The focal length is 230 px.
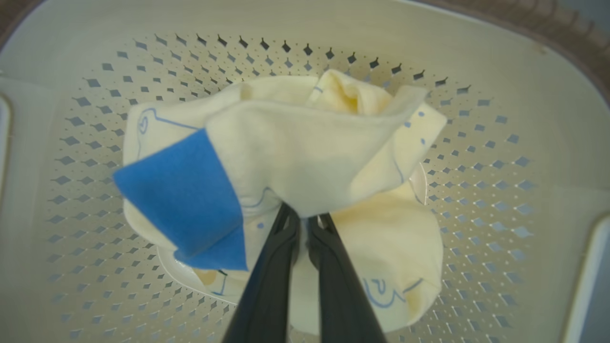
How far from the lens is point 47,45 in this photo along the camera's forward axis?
0.380 feet

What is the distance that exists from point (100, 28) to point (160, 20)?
3.4cm

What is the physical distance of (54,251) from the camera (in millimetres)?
146

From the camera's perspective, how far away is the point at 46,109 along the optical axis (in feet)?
0.425

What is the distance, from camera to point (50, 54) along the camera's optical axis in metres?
0.119

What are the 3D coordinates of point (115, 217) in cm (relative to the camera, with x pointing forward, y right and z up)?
(18.7, -15.2, -4.2)

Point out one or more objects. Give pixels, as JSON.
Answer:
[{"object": "clothes", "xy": [309, 162]}]

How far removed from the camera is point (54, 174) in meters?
0.143

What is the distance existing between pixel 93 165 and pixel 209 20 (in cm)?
13.3

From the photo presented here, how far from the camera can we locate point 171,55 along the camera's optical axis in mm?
143

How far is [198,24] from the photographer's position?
12.5 centimetres

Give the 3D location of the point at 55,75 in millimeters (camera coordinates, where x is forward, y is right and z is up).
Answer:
(126, -139, 51)

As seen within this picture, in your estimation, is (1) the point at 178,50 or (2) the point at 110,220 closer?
(1) the point at 178,50

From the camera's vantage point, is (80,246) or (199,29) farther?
(80,246)

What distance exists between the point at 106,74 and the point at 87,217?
0.341 ft

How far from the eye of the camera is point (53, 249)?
0.145 meters

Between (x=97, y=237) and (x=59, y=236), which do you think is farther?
(x=97, y=237)
